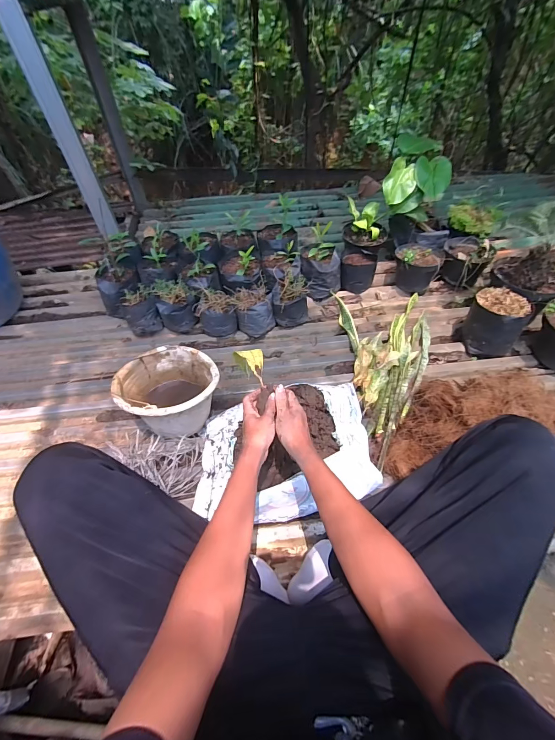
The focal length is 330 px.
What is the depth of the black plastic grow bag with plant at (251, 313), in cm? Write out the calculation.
Edges: (250, 289), (259, 338)
True size ~ 17.4 cm
Apparent size = sqrt((259 - 250)**2 + (338 - 289)**2) = 50 px
Distance = focal length * true size / apparent size = 330 * 17.4 / 50 = 114.8 cm
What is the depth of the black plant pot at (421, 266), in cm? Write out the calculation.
Edges: (418, 245), (418, 294)
True size ~ 18.8 cm
Apparent size = 294 - 245 = 49 px
Distance = focal length * true size / apparent size = 330 * 18.8 / 49 = 126.6 cm
